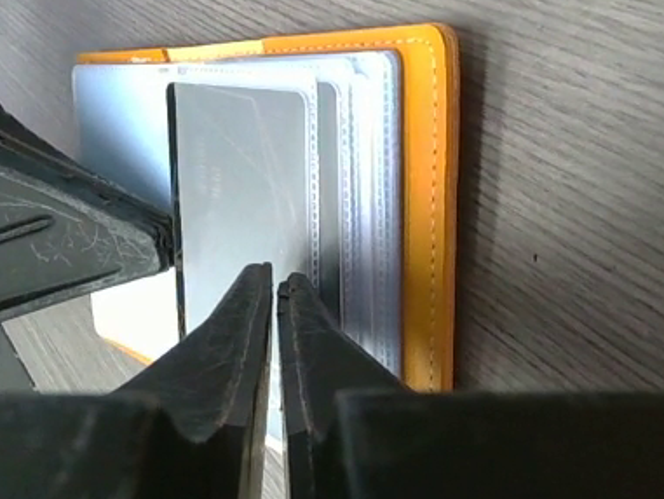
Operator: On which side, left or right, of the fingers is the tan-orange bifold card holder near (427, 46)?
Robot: Right.
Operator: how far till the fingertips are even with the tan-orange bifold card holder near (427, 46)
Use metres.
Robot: 0.018m.
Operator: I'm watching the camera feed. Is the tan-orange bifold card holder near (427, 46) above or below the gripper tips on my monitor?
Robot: Above.
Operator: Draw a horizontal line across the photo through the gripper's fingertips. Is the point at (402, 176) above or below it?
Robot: Above.
